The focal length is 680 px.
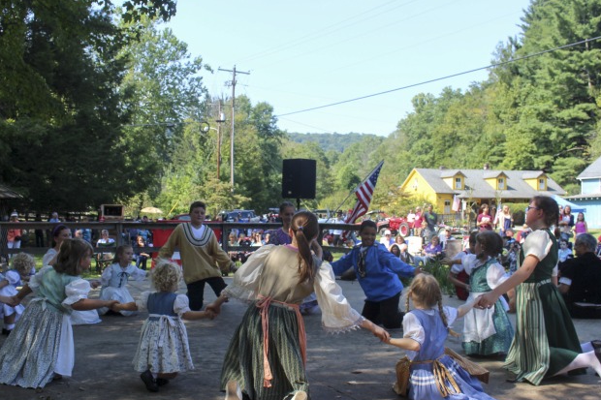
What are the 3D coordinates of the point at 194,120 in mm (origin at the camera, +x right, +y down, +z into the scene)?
(-10596, -7922, 67926)

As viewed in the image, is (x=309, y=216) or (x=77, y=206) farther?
(x=77, y=206)

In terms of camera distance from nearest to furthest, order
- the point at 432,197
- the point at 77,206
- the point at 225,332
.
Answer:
1. the point at 225,332
2. the point at 77,206
3. the point at 432,197

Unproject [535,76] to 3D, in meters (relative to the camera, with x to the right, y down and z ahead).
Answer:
(24.47, -12.91, 72.22)

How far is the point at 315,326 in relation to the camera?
30.6 ft

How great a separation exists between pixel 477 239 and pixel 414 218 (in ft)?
101

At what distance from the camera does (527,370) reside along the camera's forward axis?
20.8 feet

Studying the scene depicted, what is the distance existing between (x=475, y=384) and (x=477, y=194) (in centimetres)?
6949

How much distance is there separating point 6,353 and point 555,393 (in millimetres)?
4913

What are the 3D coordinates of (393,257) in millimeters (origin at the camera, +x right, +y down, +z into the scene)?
(1173, 727, 8682)

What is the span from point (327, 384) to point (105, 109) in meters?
25.9

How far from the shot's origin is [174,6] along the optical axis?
13.7m

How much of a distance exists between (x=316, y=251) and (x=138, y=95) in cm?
5156

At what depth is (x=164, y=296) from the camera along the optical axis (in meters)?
5.94

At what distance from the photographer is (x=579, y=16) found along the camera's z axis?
65954mm

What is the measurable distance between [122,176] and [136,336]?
2329 cm

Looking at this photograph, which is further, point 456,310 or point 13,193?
point 13,193

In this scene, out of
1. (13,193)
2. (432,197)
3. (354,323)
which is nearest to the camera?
(354,323)

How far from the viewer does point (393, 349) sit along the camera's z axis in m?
7.80

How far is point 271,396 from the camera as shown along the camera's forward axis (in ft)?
17.1

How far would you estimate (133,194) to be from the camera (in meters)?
32.1

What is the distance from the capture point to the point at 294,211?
9649mm
